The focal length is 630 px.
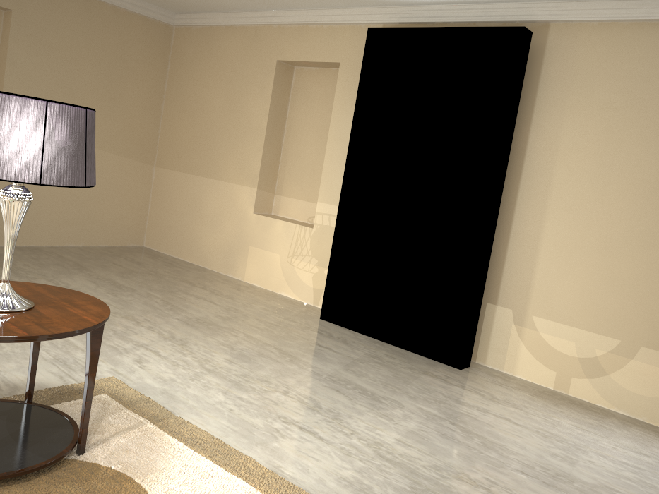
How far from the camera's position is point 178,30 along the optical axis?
614cm

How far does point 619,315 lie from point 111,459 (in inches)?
111

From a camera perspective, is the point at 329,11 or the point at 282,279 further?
the point at 282,279

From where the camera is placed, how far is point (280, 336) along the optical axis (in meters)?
4.05

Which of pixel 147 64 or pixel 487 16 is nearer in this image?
pixel 487 16

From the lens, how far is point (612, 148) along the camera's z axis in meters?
3.62

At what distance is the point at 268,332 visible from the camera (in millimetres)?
4104

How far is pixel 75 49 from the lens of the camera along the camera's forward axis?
5469mm

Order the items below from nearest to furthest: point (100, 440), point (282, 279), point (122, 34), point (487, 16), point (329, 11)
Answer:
1. point (100, 440)
2. point (487, 16)
3. point (329, 11)
4. point (282, 279)
5. point (122, 34)

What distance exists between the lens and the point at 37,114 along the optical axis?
6.04 feet

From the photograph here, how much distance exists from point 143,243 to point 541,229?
413cm

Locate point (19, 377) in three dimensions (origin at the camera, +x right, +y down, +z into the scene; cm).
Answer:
(-135, 57, 278)

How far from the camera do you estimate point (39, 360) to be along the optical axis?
9.89 ft

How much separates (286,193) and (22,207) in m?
3.59

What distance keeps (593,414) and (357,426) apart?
1522mm

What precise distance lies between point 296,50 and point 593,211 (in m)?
2.77

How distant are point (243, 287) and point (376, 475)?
3065mm

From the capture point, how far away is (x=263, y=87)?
541 cm

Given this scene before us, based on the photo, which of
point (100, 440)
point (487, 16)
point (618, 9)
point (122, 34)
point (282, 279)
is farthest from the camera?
point (122, 34)

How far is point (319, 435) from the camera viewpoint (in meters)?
2.68

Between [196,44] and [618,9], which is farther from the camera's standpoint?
[196,44]

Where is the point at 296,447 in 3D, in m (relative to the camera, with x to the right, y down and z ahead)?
(-0.13, 0.80, 2.54)

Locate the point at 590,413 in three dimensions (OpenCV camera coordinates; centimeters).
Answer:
(146, 94, 352)
